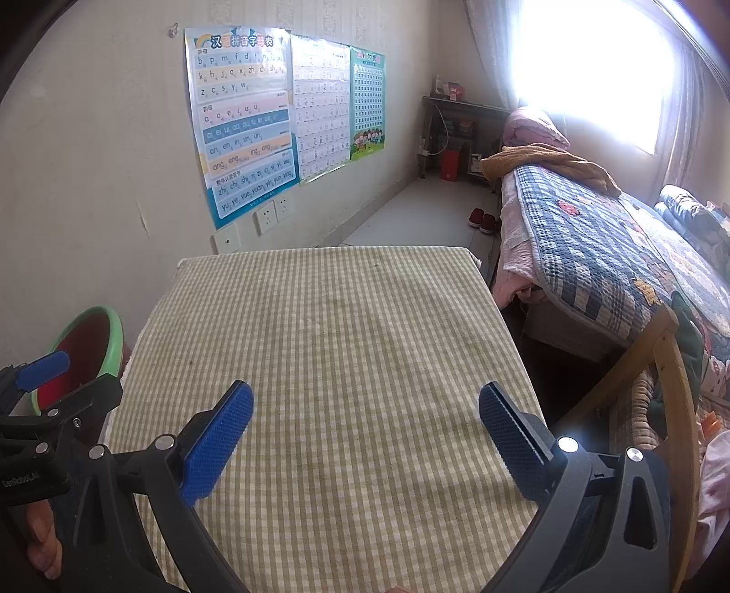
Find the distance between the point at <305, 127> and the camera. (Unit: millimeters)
Approx. 837 mm
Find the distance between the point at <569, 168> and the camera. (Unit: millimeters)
Approx. 983 mm
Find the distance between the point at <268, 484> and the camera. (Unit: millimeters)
Approx. 208 mm
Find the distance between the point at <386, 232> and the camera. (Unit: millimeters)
Approx. 1452 mm
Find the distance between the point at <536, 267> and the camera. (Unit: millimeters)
Approx. 385 mm
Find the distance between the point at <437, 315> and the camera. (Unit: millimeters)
Approx. 367 mm
